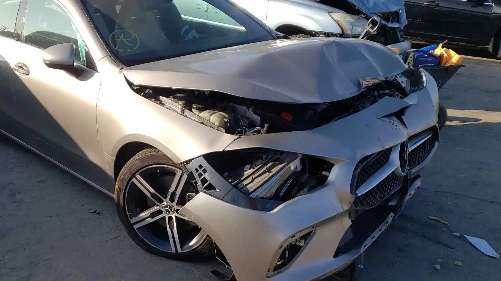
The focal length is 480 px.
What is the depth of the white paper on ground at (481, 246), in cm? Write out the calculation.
Opposite edges: (467, 235), (497, 258)
Physical size ≈ 26.7 cm
Size in the image = √((497 - 467)² + (258 - 235)²) = 38 px
Distance from the camera = focal length · physical size / size in the image = 480 · 26.7 / 38 = 337.3 cm
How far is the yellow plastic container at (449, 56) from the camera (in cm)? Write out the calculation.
Opposite edges: (436, 48), (461, 64)
Physical size ≈ 37.2 cm
Size in the image = √((461 - 436)² + (64 - 48)²) = 30 px
Distance from the camera = focal length · physical size / size in the image = 480 · 37.2 / 30 = 595.2 cm
